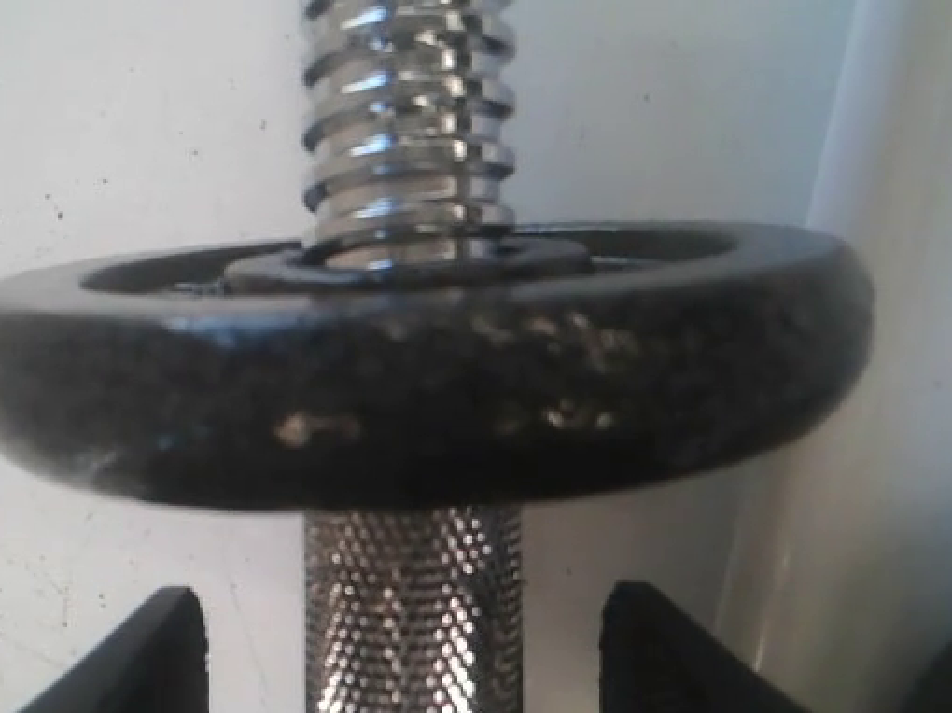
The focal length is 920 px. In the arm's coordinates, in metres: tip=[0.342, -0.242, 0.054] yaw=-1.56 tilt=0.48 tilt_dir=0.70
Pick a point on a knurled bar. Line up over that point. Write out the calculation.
Knurled bar: at (411, 693)
Going straight down, the gripper lands at: (402, 651)
Gap right in the image ≈ 0.009 m
Gap up in the image ≈ 0.003 m
Image right, in the arm's axes = (cos(yaw), sin(yaw)) = (cos(-1.56), sin(-1.56)) = (0.011, -1.000)
Image up, in the arm's axes = (-sin(yaw), cos(yaw)) = (1.000, 0.011)
Move = gap right × image right + gap up × image up = 0.009 × (0.011, -1.000) + 0.003 × (1.000, 0.011) = (0.003, -0.009) m
Goal = tip + move = (0.342, -0.242) + (0.003, -0.009) = (0.345, -0.251) m
Distance to move = √(0.003² + (-0.009)²) = 0.009 m
Lined up before moving (within 0.02 m)? 0.009 < 0.02, so yes
